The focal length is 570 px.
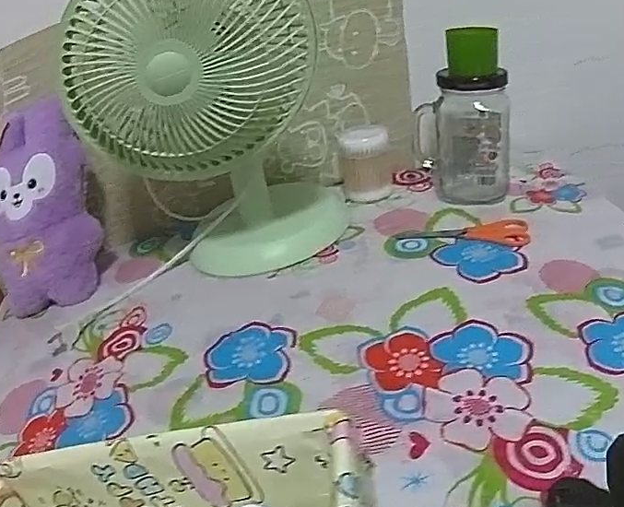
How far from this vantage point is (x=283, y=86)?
439mm

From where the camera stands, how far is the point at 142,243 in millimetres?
672

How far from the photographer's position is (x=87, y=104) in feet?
1.454

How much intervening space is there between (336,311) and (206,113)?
0.634 ft

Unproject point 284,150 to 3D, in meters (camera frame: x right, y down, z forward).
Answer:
(-0.037, -0.125, 0.683)

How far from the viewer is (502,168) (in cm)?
57.0

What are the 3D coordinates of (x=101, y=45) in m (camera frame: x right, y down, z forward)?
(-0.171, -0.170, 0.408)

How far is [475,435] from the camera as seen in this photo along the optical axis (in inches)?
12.49

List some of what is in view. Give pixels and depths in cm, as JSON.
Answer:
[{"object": "yellow patterned fabric bin", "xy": [191, 481], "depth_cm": 24.1}]

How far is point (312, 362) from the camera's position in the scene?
1.341 ft

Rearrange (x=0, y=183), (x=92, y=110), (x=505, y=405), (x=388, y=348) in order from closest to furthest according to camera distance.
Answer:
1. (x=505, y=405)
2. (x=388, y=348)
3. (x=92, y=110)
4. (x=0, y=183)

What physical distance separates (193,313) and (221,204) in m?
0.218

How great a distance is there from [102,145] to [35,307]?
0.733 feet

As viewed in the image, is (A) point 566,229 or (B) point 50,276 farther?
(B) point 50,276

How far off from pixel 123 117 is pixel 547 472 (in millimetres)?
407

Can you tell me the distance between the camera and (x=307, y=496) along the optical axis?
24.2 centimetres

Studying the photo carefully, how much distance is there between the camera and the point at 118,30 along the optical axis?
40.3 centimetres

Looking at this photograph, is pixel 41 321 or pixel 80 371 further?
pixel 41 321
